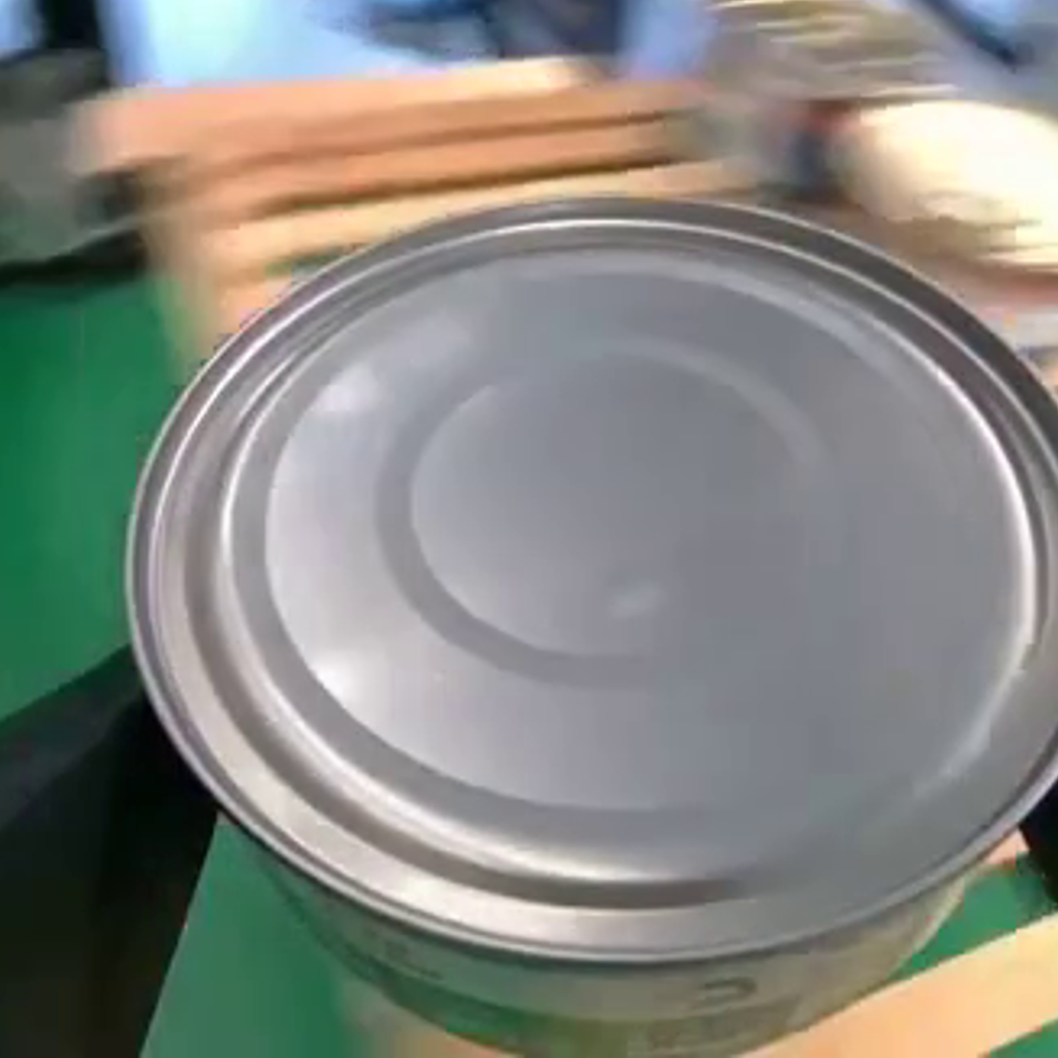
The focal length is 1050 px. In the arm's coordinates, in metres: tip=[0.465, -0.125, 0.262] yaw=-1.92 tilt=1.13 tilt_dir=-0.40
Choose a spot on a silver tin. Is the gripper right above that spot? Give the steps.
Silver tin: pixel (626, 606)
Going straight down, the gripper lands at: (614, 659)
Gap right in the picture ≈ -0.004 m
Gap up in the picture ≈ -0.011 m (measured parallel to the ground, though from here the point appears above the landing spot)
Picture right, in the arm's axes = (cos(yaw), sin(yaw)) = (cos(-1.92), sin(-1.92)) = (-0.342, -0.940)
Picture up, in the arm's axes = (-sin(yaw), cos(yaw)) = (0.940, -0.342)
Move = gap right * picture right + gap up * picture up = -0.004 * (-0.342, -0.940) + (-0.011) * (0.940, -0.342) = (-0.009, 0.008) m
Target = tip + move = (0.465, -0.125) + (-0.009, 0.008) = (0.456, -0.117) m
Length of the move = sqrt((-0.009)^2 + 0.008^2) = 0.012 m
Lined up (within 0.02 m)? 0.012 < 0.02, so yes
